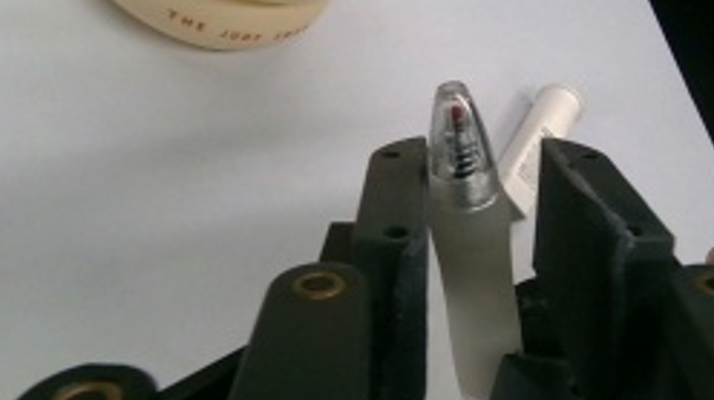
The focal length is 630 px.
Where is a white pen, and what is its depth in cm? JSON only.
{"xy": [473, 211], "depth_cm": 9.7}
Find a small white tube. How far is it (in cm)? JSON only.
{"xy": [554, 116], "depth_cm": 31.8}
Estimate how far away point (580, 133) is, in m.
0.37
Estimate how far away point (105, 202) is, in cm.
18.3
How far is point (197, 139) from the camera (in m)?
0.21
